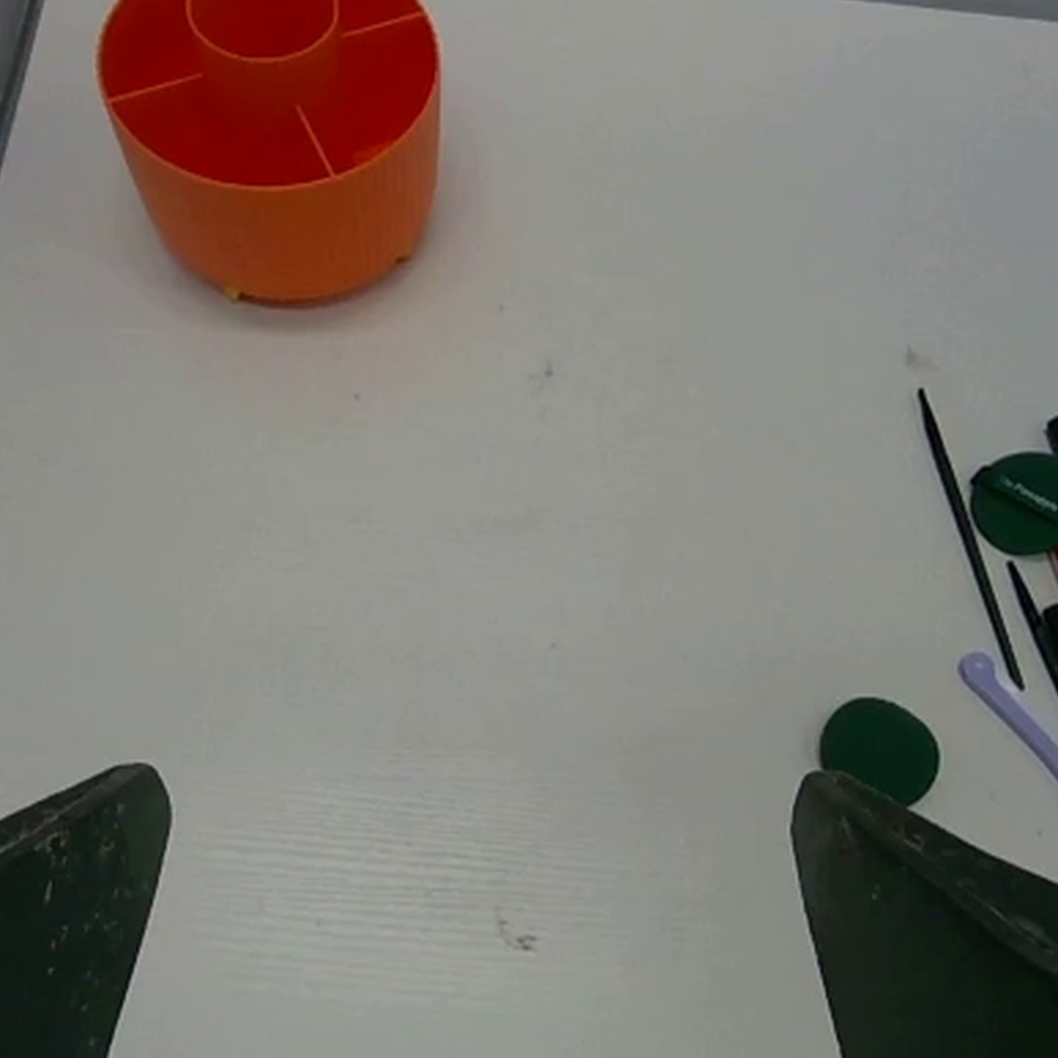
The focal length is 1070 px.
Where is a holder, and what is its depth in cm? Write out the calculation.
Position in the image: (272, 225)
Edge pixels: (124, 148), (438, 148)
Apparent span = 438 − 124 = 314 px
True span ≈ 13.5 cm
Depth = focal length × true span / apparent span = 1070 × 13.5 / 314 = 46.0 cm
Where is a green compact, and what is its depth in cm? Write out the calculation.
Position in the image: (878, 747)
Edge pixels: (826, 720), (935, 771)
Apparent span = √((935 − 826)² + (771 − 720)²) = 120 px
True span ≈ 5.2 cm
Depth = focal length × true span / apparent span = 1070 × 5.2 / 120 = 46.4 cm
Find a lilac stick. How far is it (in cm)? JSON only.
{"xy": [1037, 744], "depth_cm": 47.6}
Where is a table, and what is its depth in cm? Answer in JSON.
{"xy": [477, 485], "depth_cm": 50.3}
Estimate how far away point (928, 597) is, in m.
0.500
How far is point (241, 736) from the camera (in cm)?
45.8
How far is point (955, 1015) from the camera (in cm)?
9.5
